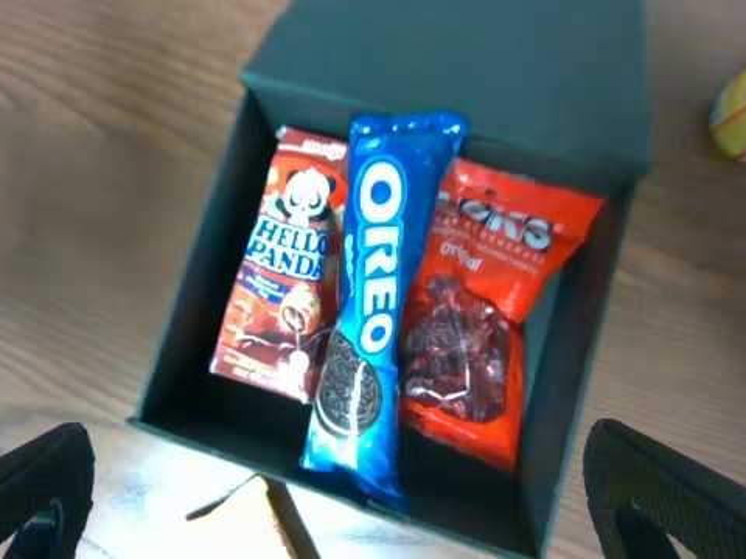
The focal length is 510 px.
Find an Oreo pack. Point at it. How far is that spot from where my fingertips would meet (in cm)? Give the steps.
Where the fingertips would meet: pixel (330, 462), depth ≈ 9.5 cm
Oreo pack: pixel (403, 146), depth ≈ 23.5 cm
Ahead = object depth − fingertip depth = 23.5 − 9.5 = 14.0 cm
Right of the fingertips ≈ 3.4 cm
Down from the fingertips ≈ -9.6 cm
Total distance = √(ahead² + right² + down²) = √(14.0² + 3.4² + (-9.6)²) = 17.3 cm
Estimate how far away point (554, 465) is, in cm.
22.2
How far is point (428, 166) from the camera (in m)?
0.233
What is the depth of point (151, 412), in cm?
24.6
